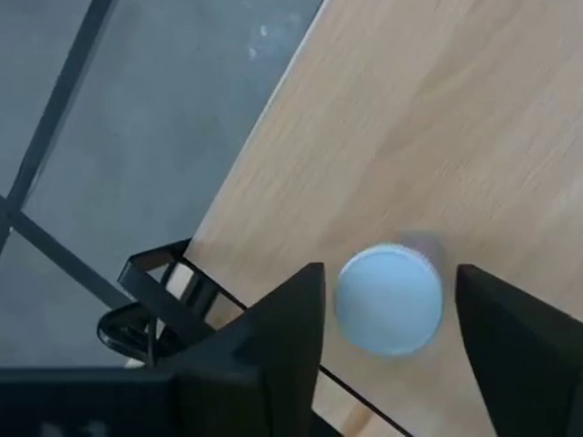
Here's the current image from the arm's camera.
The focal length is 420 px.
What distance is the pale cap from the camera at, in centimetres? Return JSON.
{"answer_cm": 9.6}
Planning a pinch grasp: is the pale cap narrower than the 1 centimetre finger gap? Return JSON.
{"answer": false}
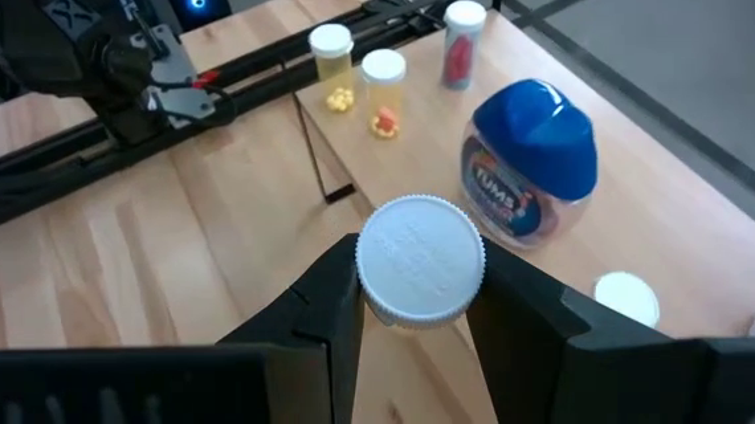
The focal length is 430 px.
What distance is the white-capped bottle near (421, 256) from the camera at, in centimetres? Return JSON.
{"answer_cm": 9.0}
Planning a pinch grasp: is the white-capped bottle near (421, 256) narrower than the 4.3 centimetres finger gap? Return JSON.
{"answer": true}
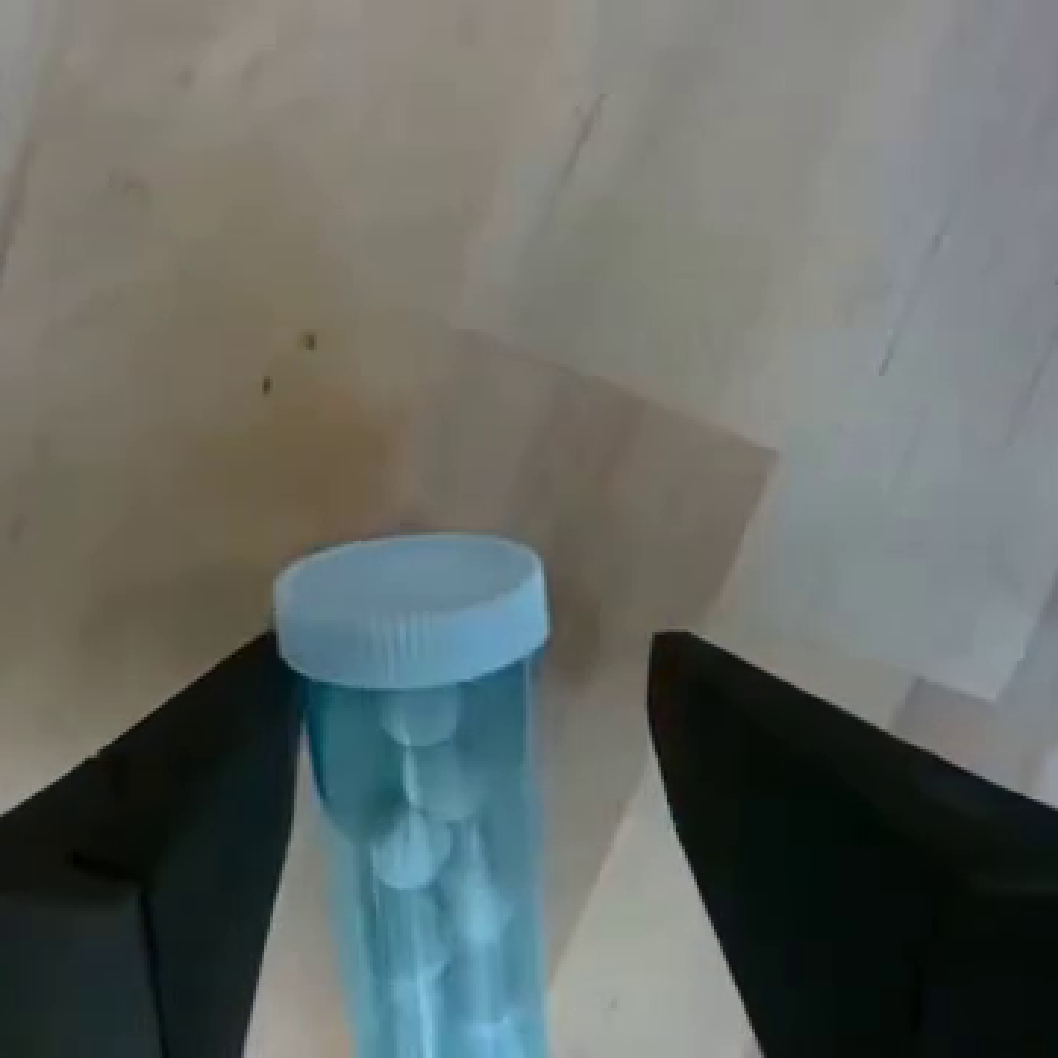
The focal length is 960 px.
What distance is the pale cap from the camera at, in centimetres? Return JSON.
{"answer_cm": 8.5}
